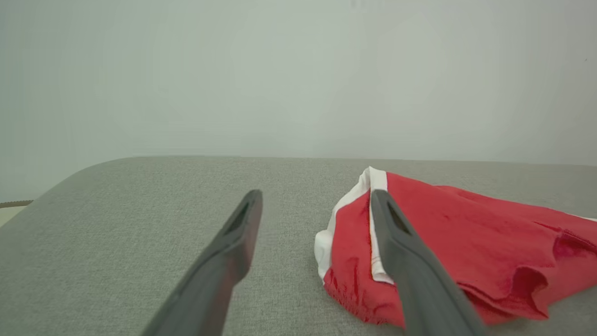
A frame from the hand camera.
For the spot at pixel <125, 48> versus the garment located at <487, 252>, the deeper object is the spot at pixel <125, 48>.
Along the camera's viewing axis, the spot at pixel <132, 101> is 548 mm out.
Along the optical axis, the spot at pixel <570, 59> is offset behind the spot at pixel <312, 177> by 175 mm.
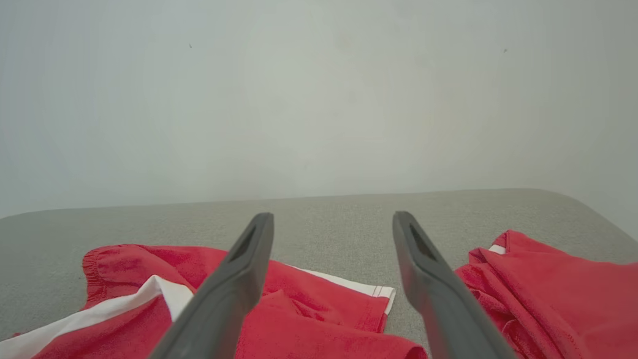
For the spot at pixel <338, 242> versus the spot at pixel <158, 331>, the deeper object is the spot at pixel <338, 242>.
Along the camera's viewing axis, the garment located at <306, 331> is 204 mm out.
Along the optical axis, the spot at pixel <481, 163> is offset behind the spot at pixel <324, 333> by 377 mm.
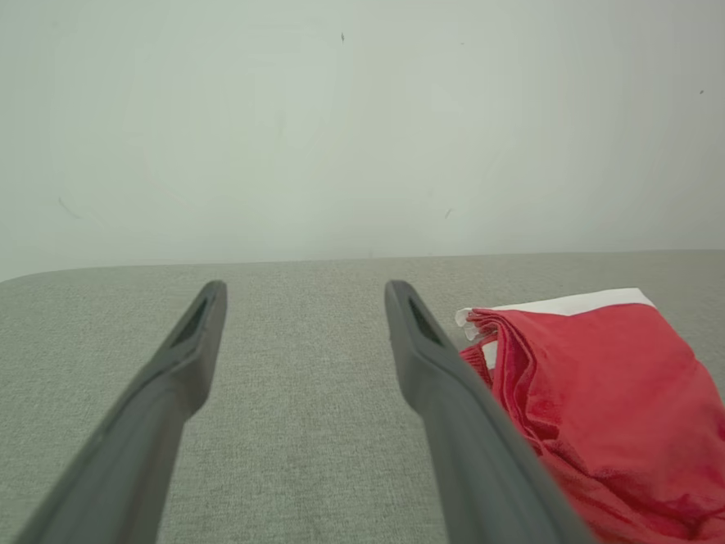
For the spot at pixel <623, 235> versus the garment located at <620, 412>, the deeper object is the spot at pixel <623, 235>.
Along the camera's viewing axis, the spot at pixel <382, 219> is 618 mm out.
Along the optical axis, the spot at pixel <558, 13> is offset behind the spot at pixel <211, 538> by 362 mm.
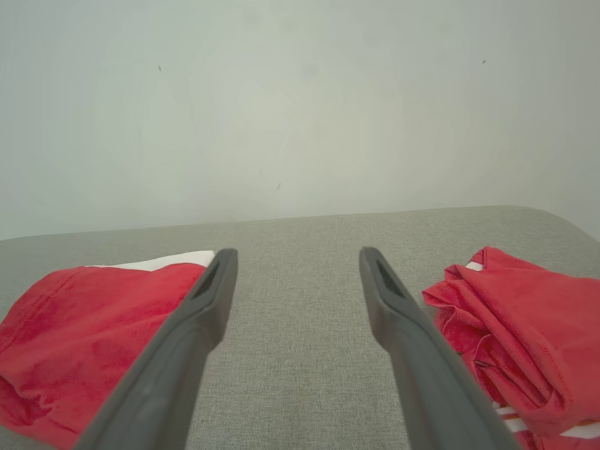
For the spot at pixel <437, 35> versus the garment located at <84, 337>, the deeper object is the spot at pixel <437, 35>.
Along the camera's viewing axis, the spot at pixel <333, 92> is 534 mm out.
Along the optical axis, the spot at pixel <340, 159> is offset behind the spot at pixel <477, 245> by 221 mm.
